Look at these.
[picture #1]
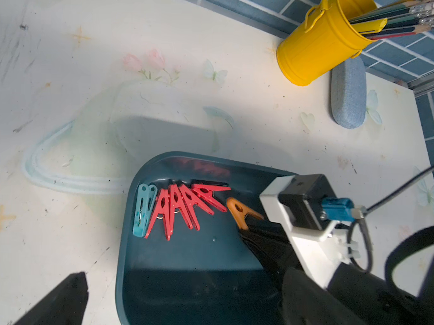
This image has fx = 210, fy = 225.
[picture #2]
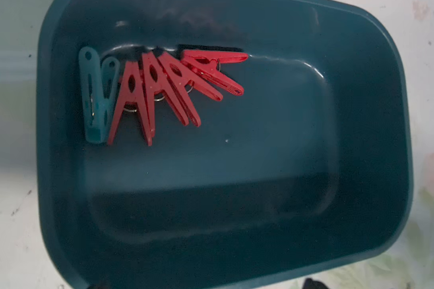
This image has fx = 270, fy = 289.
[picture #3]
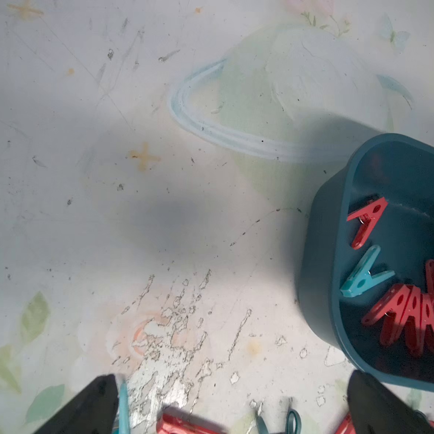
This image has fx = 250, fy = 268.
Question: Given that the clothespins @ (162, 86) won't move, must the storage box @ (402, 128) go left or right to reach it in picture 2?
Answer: left

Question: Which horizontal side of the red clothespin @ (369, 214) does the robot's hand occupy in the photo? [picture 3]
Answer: left

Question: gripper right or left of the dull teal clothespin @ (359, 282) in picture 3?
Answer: left

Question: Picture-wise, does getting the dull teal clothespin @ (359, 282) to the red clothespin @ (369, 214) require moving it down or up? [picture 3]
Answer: up

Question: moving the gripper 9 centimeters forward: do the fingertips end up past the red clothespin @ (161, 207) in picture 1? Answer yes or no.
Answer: no

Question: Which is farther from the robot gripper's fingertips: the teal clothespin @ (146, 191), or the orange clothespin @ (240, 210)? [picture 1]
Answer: orange clothespin

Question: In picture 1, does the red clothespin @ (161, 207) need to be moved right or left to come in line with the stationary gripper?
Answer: right

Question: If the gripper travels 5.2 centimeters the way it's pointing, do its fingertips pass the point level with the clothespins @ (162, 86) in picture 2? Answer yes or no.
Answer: no

